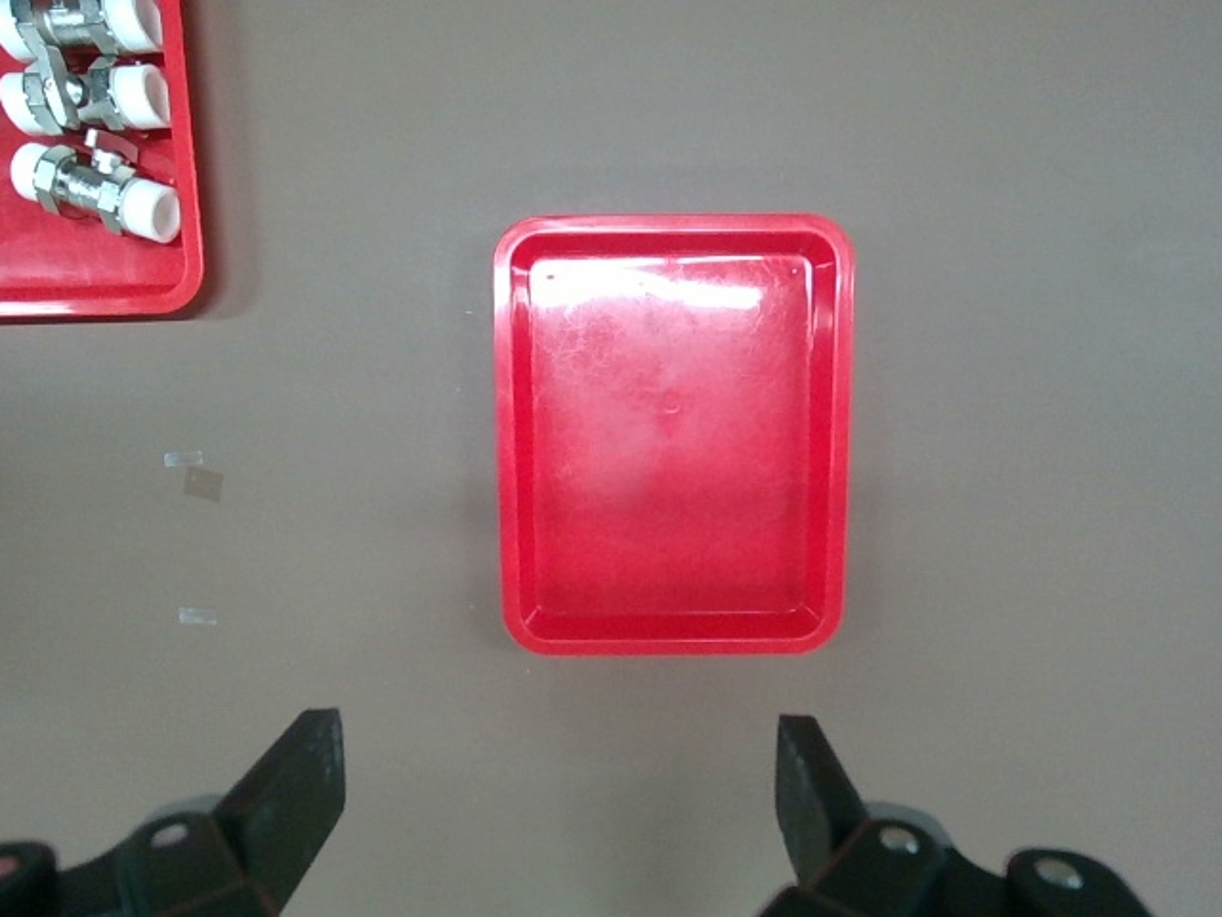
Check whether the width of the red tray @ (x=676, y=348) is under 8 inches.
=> Nope
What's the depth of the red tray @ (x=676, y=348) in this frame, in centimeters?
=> 57.3 centimeters
